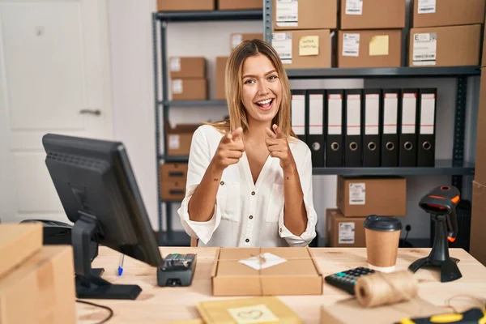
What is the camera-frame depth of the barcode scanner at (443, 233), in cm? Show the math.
Edge pixels: (441, 185), (443, 282)
Real size across the line of sight ≈ 24.0 cm
Size in the image = √((443 − 441)² + (282 − 185)²) = 97 px
Focal length ≈ 410 px
Distance from the camera = focal length × real size ÷ size in the image = 410 × 24.0 ÷ 97 = 101.4 cm
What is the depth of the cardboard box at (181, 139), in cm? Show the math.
Edge pixels: (165, 124), (201, 124)
Real size across the line of sight ≈ 25.2 cm
Size in the image = 201 − 165 = 36 px
Distance from the camera = focal length × real size ÷ size in the image = 410 × 25.2 ÷ 36 = 287.0 cm
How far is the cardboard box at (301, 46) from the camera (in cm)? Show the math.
Edge pixels: (272, 46), (331, 44)
Real size across the line of sight ≈ 28.1 cm
Size in the image = √((331 − 272)² + (46 − 44)²) = 59 px
Distance from the camera = focal length × real size ÷ size in the image = 410 × 28.1 ÷ 59 = 195.3 cm
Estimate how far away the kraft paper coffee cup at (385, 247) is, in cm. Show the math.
Edge pixels: (383, 216), (383, 271)
Real size across the line of sight ≈ 13.6 cm
Size in the image = 271 − 216 = 55 px
Distance from the camera = focal length × real size ÷ size in the image = 410 × 13.6 ÷ 55 = 101.4 cm
